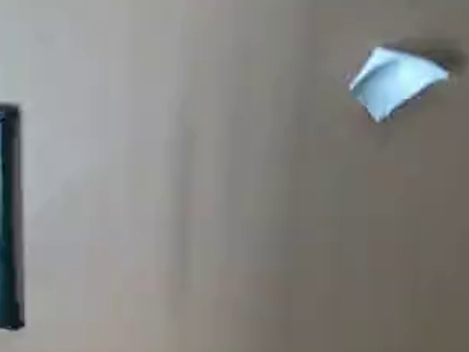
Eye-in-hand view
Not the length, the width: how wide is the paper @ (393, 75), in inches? That'd be about 2.3 inches.
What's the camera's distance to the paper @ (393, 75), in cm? Approximately 49.8 centimeters.
